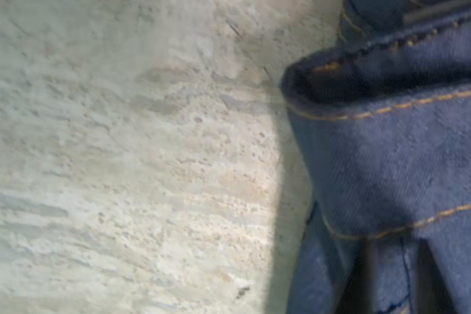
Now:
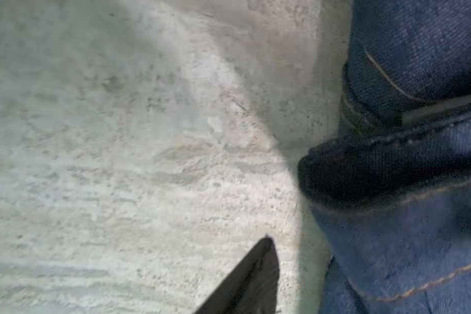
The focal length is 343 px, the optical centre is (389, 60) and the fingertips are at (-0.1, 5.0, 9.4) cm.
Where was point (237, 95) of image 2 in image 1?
[232, 15]
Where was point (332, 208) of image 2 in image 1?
[308, 109]
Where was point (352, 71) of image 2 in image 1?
out of view
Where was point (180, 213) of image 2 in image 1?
[155, 149]
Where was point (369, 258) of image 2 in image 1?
[343, 184]
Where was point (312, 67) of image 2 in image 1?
out of view
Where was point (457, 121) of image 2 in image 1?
[461, 19]
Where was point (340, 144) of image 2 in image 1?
[335, 50]
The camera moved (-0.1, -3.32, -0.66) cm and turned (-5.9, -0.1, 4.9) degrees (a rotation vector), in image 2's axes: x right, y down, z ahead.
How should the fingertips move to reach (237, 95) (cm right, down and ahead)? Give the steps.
Match in image 1: (232, 15)
Lens distortion: small
Without the rotation = (232, 15) rotated by (5.9, 0.1, -4.9) degrees = (225, -8)
Shift in y = -8 - 95 = -103 px
Pixels from centre = -8 - 60 = -68 px
Depth = (focal length · move down - pixels from centre · move ahead) / shift = (343 · (-3.32) - (-68) · (-0.66)) / (-103) = (-1138.76 - 44.88) / (-103) = -1183.64 / (-103) = 11.5 cm
Right of the camera = (x - centre x) · depth / focal length = (237 - 389) · 11.5 / 343 = -5.1 cm
Down from the camera = (y - centre y) · depth / focal length = (95 - 60) · 11.5 / 343 = 1.2 cm
Offset = (right, down, depth) - fingertips = (-5.1, 1.2, 11.5) - (-0.1, 5.0, 9.4) = (-5.0, -3.8, 2.1) cm
Would the fingertips close on that exact spot? no
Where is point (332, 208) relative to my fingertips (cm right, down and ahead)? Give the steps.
Match in image 1: (308, 109)
Lens distortion: small
Without the rotation = (308, 109) rotated by (5.9, 0.1, -4.9) degrees = (312, 80)
Shift in y = 80 - 208 = -128 px
Pixels from centre = 80 - 60 = 20 px
Depth = (focal length · move down - pixels from centre · move ahead) / shift = (343 · (-3.32) - 20 · (-0.66)) / (-128) = (-1138.76 - (-13.2)) / (-128) = -1125.56 / (-128) = 8.8 cm
Right of the camera ≈ -1.5 cm
Down from the camera ≈ 3.6 cm
Offset = (right, down, depth) - fingertips = (-1.5, 3.6, 8.8) - (-0.1, 5.0, 9.4) = (-1.4, -1.4, -0.6) cm
Would the fingertips close on that exact spot? maybe
